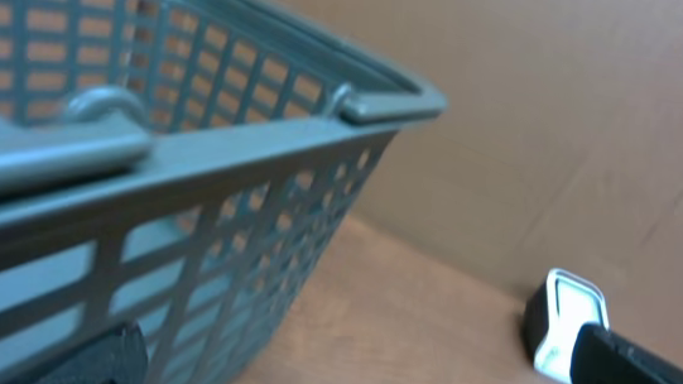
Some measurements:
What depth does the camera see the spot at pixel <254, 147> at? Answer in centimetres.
Approximately 12.1 cm.

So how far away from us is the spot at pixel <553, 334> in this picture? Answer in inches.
Roughly 19.9 in from the viewpoint.

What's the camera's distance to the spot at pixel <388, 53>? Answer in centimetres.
61.8 cm from the camera.

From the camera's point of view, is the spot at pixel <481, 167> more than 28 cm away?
yes

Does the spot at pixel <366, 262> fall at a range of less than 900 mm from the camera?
yes

